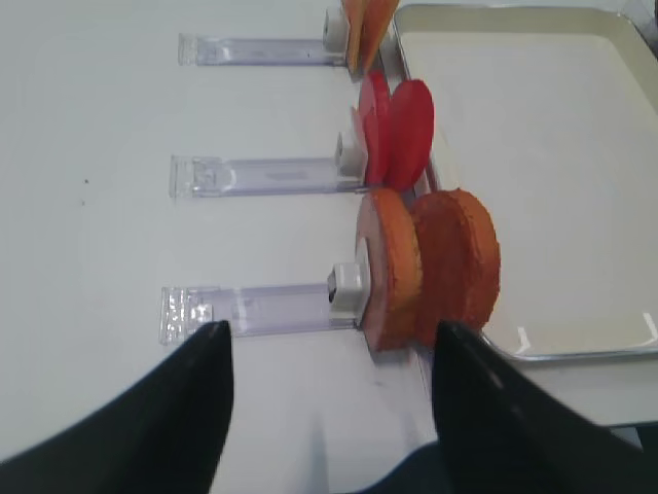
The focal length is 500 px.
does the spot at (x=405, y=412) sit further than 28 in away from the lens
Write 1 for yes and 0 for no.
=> 0
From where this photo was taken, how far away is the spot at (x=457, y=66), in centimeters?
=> It's roughly 49.3 cm from the lens.
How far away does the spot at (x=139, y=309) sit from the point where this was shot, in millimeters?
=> That's 330 mm.
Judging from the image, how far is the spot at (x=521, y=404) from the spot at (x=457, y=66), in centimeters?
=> They're about 46.1 cm apart.
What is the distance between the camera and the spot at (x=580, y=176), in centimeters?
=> The depth is 42.5 cm.
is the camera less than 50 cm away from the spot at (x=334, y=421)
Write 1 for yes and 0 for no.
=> 1
